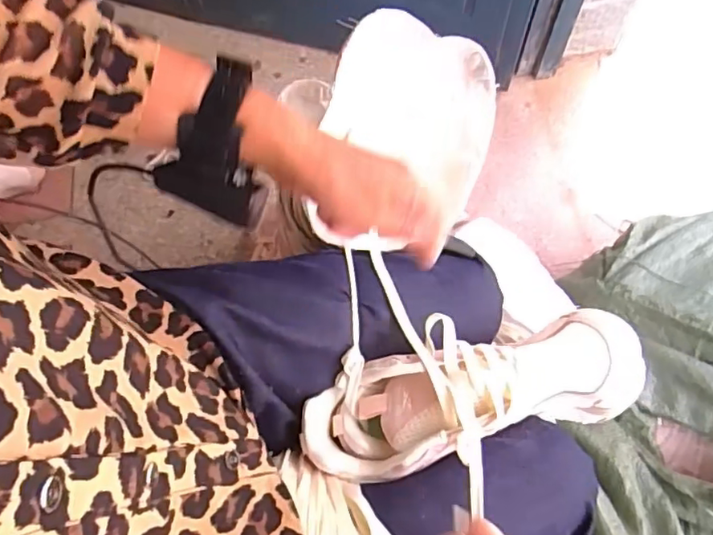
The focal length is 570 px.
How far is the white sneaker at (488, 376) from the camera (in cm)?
45.2
